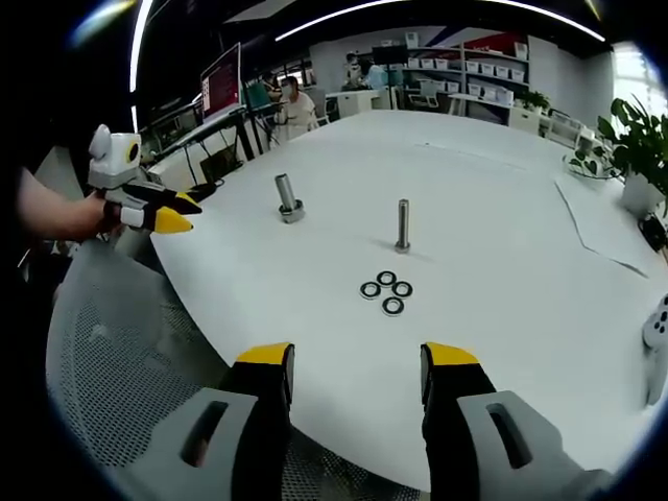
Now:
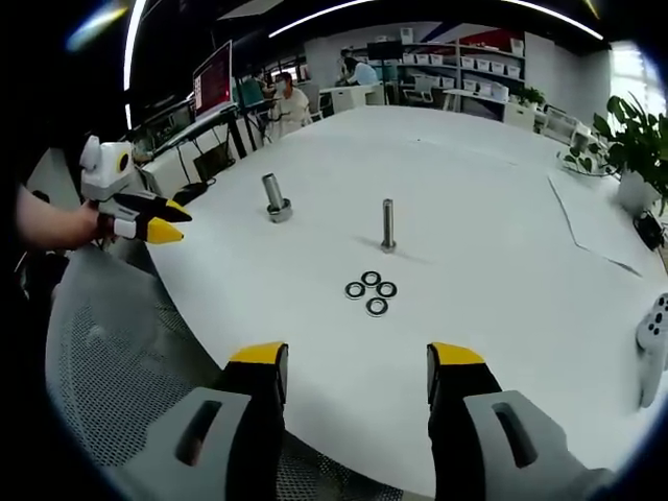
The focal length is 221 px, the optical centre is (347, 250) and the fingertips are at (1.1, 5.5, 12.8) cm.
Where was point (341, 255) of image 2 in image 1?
[354, 256]
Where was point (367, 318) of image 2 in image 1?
[383, 318]
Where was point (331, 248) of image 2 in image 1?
[344, 249]
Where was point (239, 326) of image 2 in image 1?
[248, 325]
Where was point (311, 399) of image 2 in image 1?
[317, 398]
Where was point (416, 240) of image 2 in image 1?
[429, 241]
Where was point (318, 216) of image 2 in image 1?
[331, 217]
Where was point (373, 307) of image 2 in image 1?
[389, 306]
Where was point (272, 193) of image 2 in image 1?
[285, 194]
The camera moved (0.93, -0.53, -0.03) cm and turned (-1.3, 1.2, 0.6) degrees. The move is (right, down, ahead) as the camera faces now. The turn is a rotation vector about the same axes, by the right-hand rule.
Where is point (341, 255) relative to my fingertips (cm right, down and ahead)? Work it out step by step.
Match in image 1: (354, 256)
Lens distortion: small
Corrected for the turn = (354, 256) rotated by (1.3, -1.2, -0.6) degrees = (349, 251)
Parallax in x = 349 - 341 = 8 px, too small to triangulate
Depth by eye: about 24.3 cm
Right of the camera = (x - centre x) * depth / focal length = (341 - 347) * 24.3 / 221 = -0.7 cm
Down from the camera = (y - centre y) * depth / focal length = (255 - 250) * 24.3 / 221 = 0.5 cm
From the fingertips = (right, down, depth) - fingertips = (-0.7, 0.5, 24.3) - (1.1, 5.5, 12.8) = (-1.8, -5.0, 11.5) cm
Between the fingers? no
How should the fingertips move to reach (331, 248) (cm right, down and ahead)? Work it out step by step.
Match in image 1: (344, 249)
Lens distortion: small
Corrected for the turn = (344, 249) rotated by (1.3, -1.2, -0.6) degrees = (339, 244)
Parallax in x = 339 - 331 = 8 px, too small to triangulate
Depth by eye: about 25.3 cm
Right of the camera = (x - centre x) * depth / focal length = (331 - 347) * 25.3 / 221 = -1.8 cm
Down from the camera = (y - centre y) * depth / focal length = (248 - 250) * 25.3 / 221 = -0.2 cm
From the fingertips = (right, down, depth) - fingertips = (-1.8, -0.2, 25.3) - (1.1, 5.5, 12.8) = (-2.9, -5.7, 12.5) cm
Between the fingers? no
